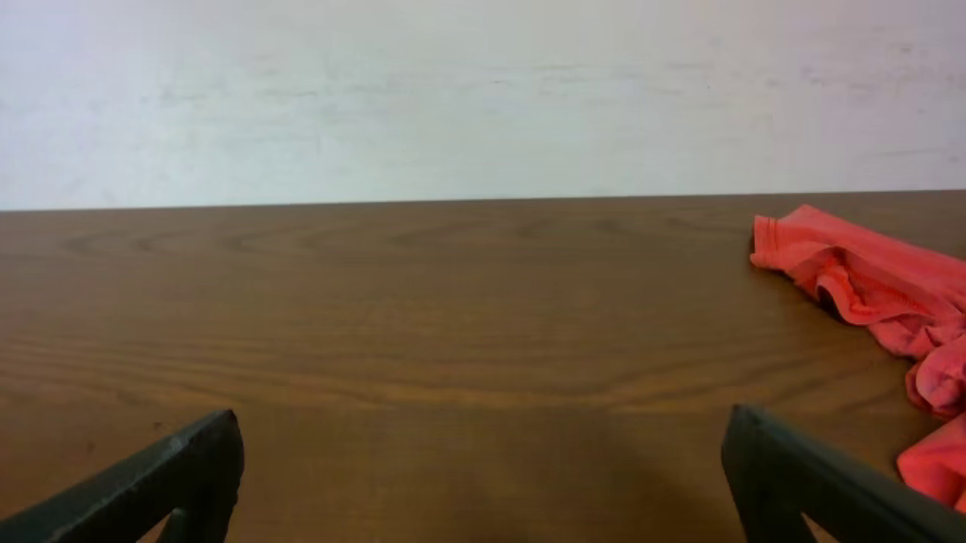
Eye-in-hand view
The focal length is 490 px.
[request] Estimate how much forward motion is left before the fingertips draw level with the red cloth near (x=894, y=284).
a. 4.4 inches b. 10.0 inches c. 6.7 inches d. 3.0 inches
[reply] b
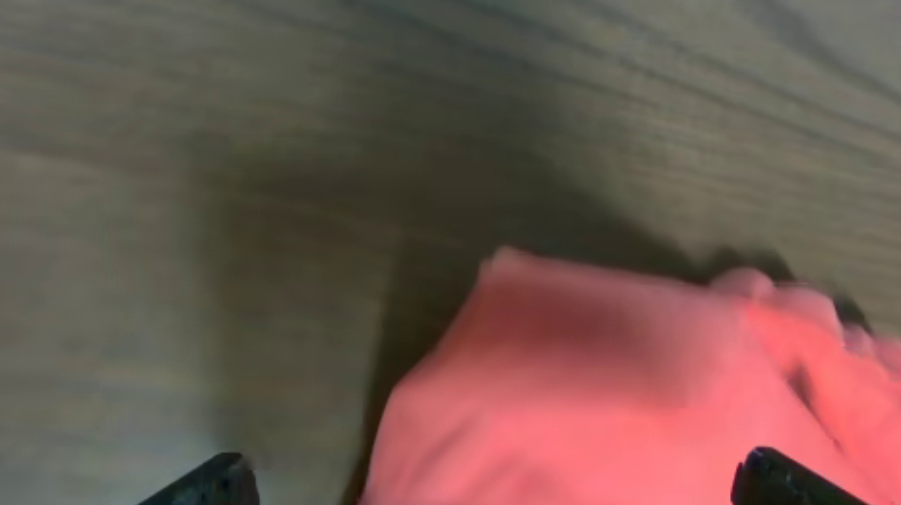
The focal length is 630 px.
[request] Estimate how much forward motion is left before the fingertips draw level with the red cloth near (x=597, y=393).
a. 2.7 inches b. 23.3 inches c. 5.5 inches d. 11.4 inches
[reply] a
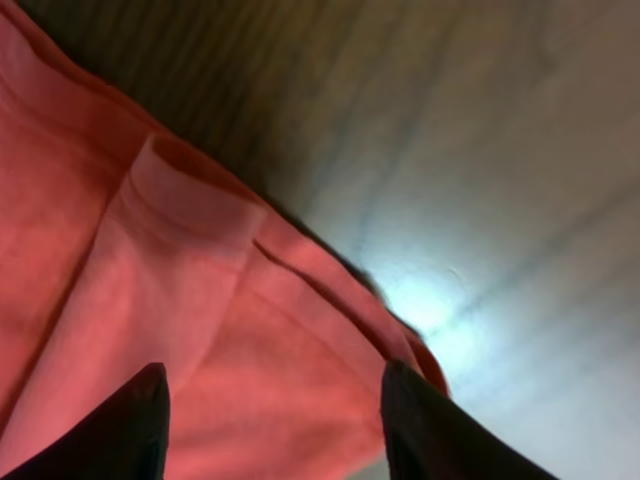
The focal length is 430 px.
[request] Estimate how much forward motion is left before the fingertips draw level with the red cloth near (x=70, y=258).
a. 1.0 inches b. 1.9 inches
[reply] b
